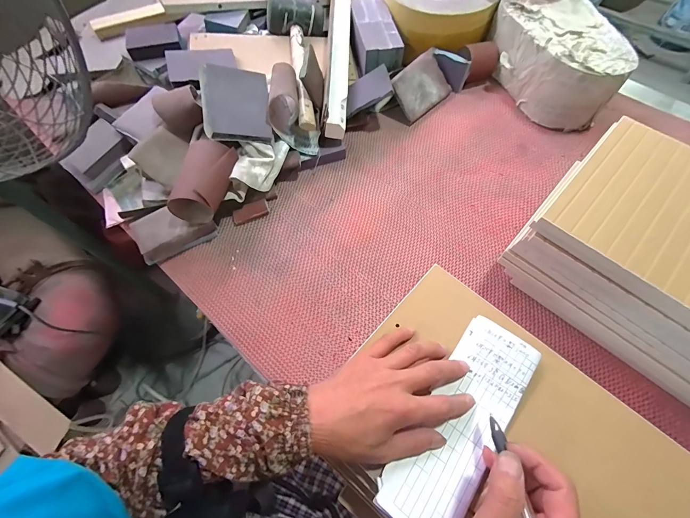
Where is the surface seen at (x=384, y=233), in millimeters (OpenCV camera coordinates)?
(70, -46, 558)

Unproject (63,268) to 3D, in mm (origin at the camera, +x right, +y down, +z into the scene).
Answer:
(-776, 27, 864)

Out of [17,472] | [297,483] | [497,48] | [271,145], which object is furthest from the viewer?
[497,48]

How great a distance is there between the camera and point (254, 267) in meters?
0.515

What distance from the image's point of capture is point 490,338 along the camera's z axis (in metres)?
0.336

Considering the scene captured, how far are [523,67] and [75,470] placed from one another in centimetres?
83.9

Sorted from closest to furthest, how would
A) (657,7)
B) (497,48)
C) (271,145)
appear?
(271,145)
(497,48)
(657,7)

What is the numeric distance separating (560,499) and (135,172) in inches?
27.81

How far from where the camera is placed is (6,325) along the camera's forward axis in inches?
29.79

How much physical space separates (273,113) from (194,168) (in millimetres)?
174

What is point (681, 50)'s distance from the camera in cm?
159.3

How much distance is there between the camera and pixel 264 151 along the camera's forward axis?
0.539 meters

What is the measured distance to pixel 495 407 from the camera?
313 millimetres

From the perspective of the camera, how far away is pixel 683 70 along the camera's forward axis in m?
1.527

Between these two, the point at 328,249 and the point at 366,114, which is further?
the point at 366,114

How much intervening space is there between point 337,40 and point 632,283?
614 millimetres

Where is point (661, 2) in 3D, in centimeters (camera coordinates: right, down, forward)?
(159.7, -129.3, 158.4)

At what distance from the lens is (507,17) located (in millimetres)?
594

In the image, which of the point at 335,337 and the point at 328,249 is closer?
the point at 335,337

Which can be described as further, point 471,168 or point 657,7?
point 657,7

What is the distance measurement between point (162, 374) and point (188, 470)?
3.138 ft

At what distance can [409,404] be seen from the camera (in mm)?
281

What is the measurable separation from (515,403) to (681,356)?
218 mm
